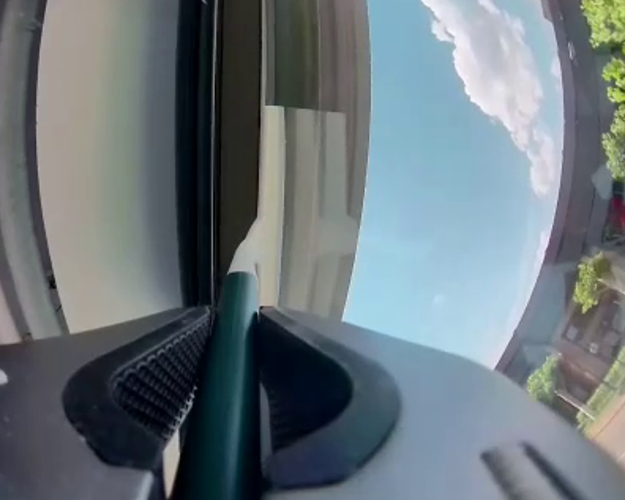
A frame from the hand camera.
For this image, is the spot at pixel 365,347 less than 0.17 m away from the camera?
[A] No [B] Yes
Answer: [B] Yes
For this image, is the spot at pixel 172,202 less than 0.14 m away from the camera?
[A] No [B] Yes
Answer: [A] No
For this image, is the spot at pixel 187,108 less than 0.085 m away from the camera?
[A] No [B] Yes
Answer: [A] No
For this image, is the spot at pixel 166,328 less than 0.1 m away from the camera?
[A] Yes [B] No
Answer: [A] Yes
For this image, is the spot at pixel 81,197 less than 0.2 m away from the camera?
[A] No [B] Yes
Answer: [A] No
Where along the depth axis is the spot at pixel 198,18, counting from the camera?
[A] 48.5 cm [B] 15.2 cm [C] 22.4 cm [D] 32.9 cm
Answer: [B] 15.2 cm
